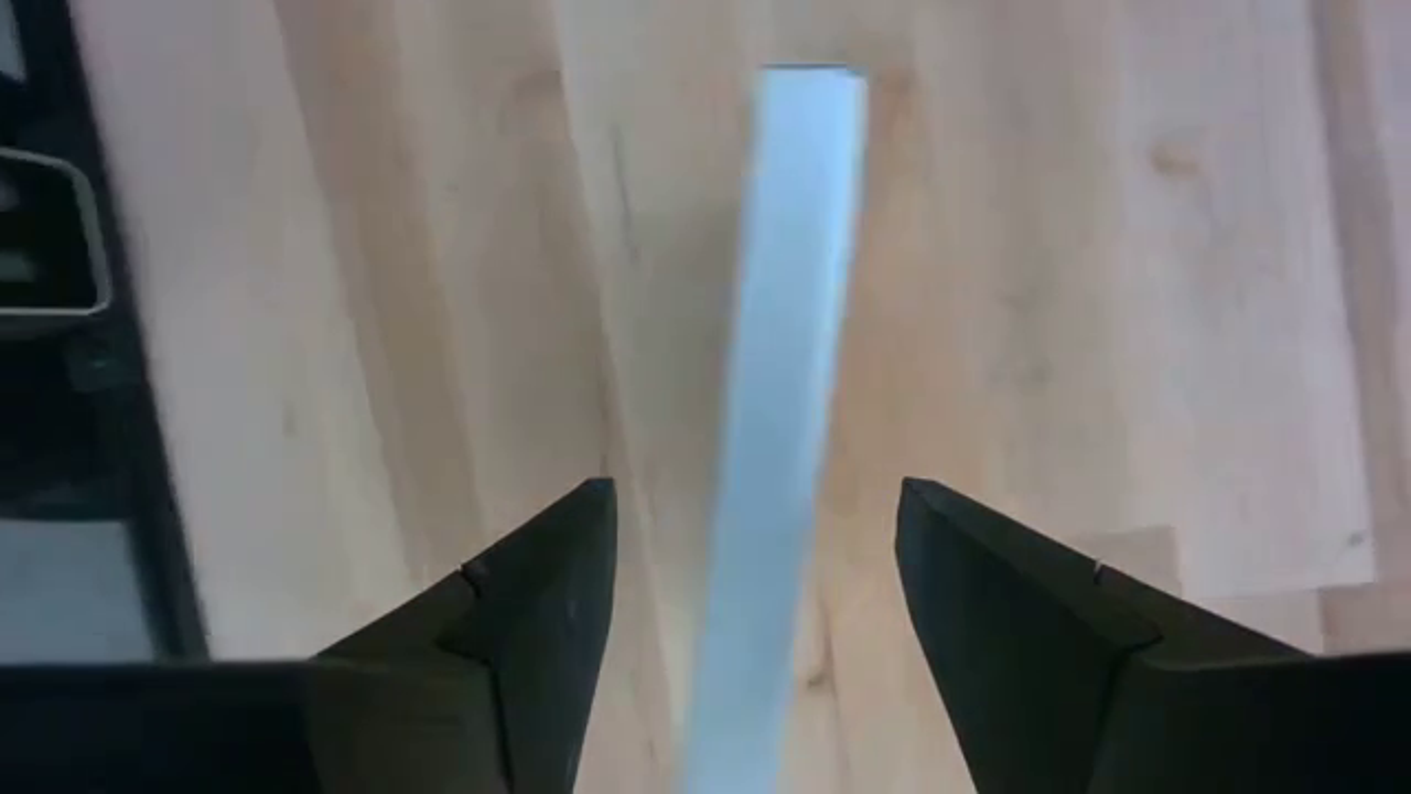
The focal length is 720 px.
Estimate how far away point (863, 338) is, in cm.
18.6
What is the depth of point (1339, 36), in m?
0.164
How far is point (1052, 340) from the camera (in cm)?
17.9
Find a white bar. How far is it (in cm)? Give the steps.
Position in the image: (777, 376)
Endpoints: (722, 425), (825, 437)
Apparent span = sqrt((825 - 722)**2 + (437 - 425)**2) = 104 px
Actual span ~ 1.5 cm
Distance = focal length * actual span / apparent span = 720 * 1.5 / 104 = 10.4 cm
